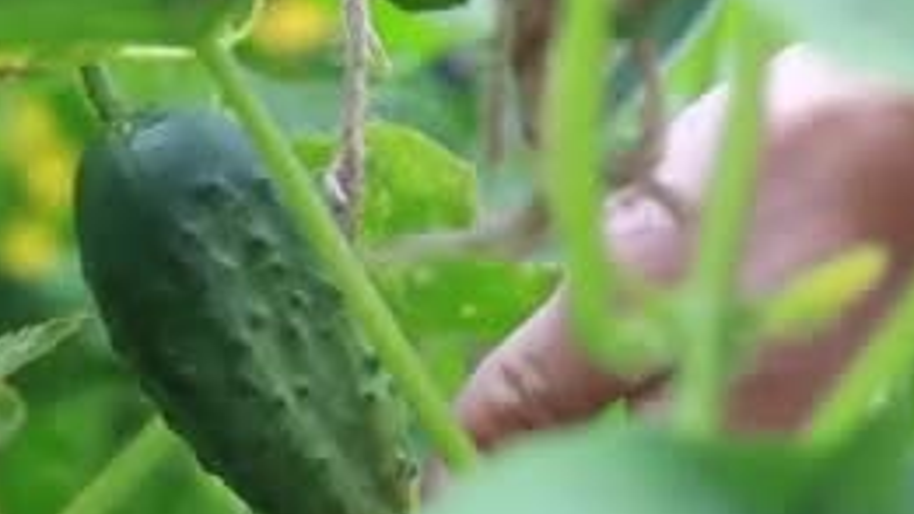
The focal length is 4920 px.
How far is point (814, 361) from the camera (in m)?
1.00
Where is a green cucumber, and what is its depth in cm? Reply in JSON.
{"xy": [239, 330], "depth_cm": 104.1}
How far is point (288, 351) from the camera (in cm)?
105.6
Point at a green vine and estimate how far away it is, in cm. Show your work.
Location: (341, 260)
Opposite edges: (208, 40), (467, 466)
Size in the image = √((467 − 208)² + (466 − 40)²) = 499 px
Physical size ≈ 9.1 cm
Distance from the camera = focal length × physical size ÷ size in the image = 4920 × 9.1 ÷ 499 = 89.7 cm
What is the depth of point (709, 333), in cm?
74.4
